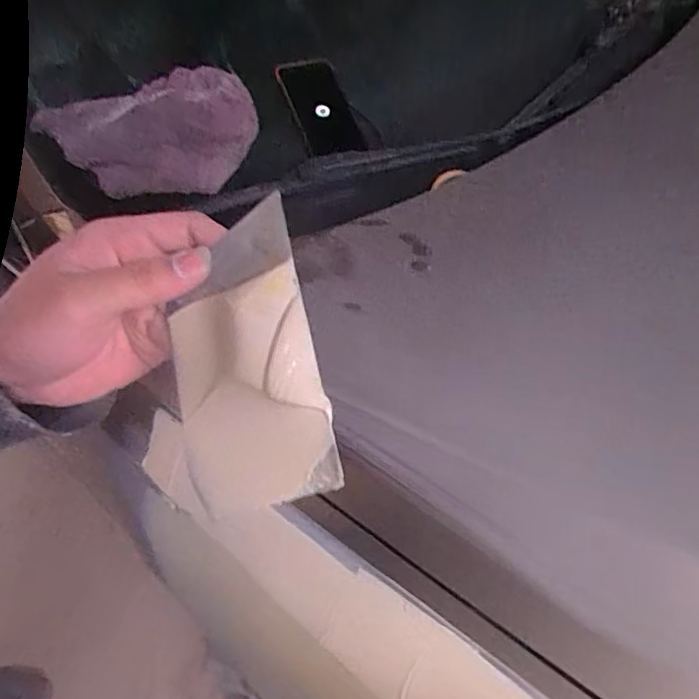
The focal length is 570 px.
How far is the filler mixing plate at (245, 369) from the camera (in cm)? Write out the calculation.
Opposite edges: (266, 197), (320, 493)
Physical size ≈ 13.9 cm
Apparent size = √((320 - 266)² + (493 - 197)²) = 301 px
Distance from the camera = focal length × physical size / apparent size = 570 × 13.9 / 301 = 26.3 cm
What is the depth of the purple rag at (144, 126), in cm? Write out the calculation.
Opposite edges: (64, 158), (253, 102)
Physical size ≈ 22.8 cm
Apparent size = √((253 - 64)² + (158 - 102)²) = 197 px
Distance from the camera = focal length × physical size / apparent size = 570 × 22.8 / 197 = 66.0 cm
